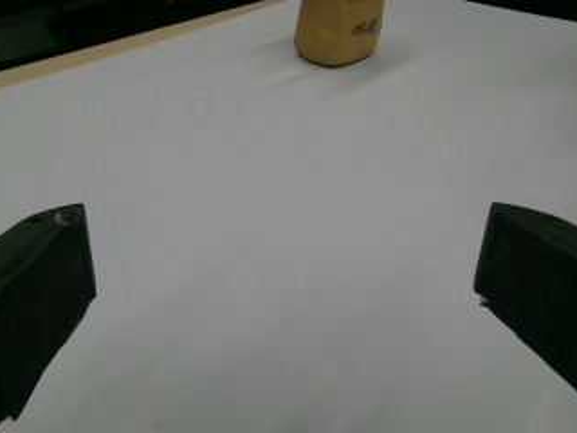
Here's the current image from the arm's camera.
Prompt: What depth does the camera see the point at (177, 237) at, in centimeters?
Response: 20.2

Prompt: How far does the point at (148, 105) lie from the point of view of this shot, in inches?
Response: 12.2

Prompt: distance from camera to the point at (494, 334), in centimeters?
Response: 17.0

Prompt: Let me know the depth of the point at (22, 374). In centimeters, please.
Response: 6.2

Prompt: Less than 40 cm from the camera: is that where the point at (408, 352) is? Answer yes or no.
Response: Yes.

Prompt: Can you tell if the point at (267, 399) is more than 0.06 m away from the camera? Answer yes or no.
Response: Yes.

